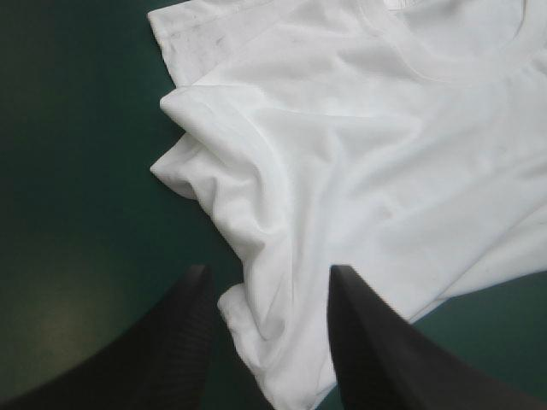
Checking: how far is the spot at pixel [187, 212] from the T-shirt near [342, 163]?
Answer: 13 cm
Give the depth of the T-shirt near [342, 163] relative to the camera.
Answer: 33 cm
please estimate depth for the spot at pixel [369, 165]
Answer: 33 cm
